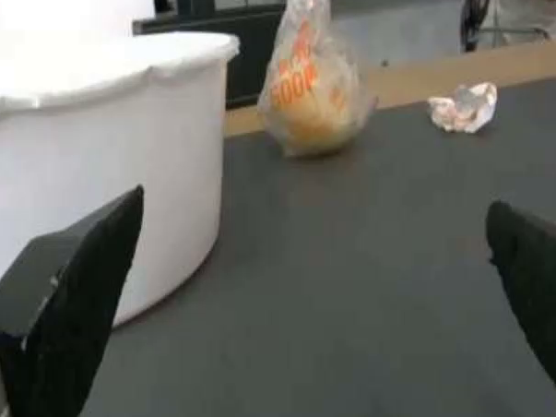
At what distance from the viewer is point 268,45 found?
1.955 feet

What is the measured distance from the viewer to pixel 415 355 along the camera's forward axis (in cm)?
18.4

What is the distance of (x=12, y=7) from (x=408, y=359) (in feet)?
2.208

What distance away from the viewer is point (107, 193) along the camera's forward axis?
0.185 meters

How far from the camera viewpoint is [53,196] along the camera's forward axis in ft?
0.569

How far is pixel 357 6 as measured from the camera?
9.907ft

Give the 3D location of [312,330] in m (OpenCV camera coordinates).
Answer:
(0.016, 0.042, 0.203)

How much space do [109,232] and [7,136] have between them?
0.080 metres

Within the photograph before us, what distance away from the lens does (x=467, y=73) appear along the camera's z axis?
0.636 m

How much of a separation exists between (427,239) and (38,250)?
21.5 centimetres

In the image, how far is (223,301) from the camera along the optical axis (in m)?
0.228

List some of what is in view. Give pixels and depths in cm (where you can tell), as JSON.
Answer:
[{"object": "small clear bag", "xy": [313, 89]}, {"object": "white bowl", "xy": [30, 168], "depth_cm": 16.6}]

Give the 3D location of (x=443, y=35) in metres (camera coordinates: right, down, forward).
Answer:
(1.192, -0.934, 3.231)

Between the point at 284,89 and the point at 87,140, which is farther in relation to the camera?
the point at 284,89

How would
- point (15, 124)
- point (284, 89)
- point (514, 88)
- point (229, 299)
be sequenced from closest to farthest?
point (15, 124) → point (229, 299) → point (284, 89) → point (514, 88)

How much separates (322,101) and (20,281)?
0.290 m

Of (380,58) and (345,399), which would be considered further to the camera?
(380,58)

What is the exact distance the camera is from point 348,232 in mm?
275
